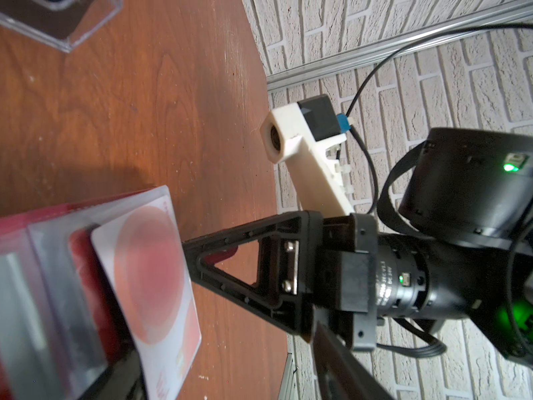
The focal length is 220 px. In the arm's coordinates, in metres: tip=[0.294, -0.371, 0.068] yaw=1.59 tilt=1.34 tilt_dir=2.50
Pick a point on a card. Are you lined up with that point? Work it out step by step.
Card: at (121, 246)
Going straight down, the gripper lands at: (174, 335)
Offset right in the image ~ -0.039 m
Offset up in the image ~ 0.030 m
Image right, in the arm's axes = (cos(yaw), sin(yaw)) = (cos(1.59), sin(1.59)) = (-0.019, 1.000)
Image up, in the arm's axes = (-sin(yaw), cos(yaw)) = (-1.000, -0.019)
Move = offset right * image right + offset up * image up = -0.039 * (-0.019, 1.000) + 0.030 * (-1.000, -0.019) = (-0.029, -0.040) m
Target = tip + move = (0.294, -0.371) + (-0.029, -0.040) = (0.265, -0.411) m
Length of the move = sqrt((-0.029)**2 + (-0.040)**2) = 0.049 m
Lined up (within 0.02 m)? 0.049 >= 0.02, so no
